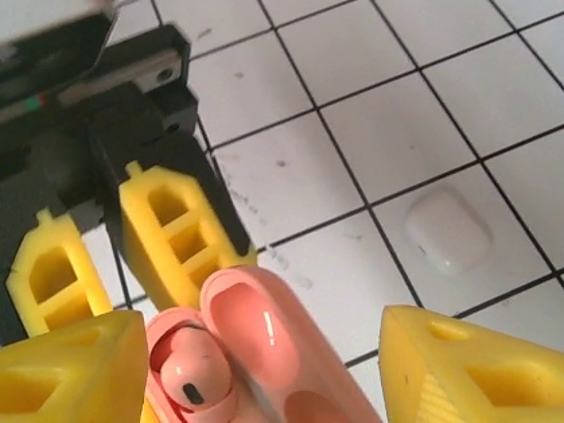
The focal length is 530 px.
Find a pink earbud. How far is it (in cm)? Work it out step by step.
Position in the image: (195, 376)
Edges: (175, 335), (210, 406)
Span in pixels = sqrt((210 - 175)**2 + (406 - 335)**2) = 79 px
Real span ~ 1.7 cm
Depth = focal length * real span / span in pixels = 530 * 1.7 / 79 = 11.4 cm
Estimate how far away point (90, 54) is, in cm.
11.2
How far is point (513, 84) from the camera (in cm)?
46.1
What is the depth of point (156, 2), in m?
0.55
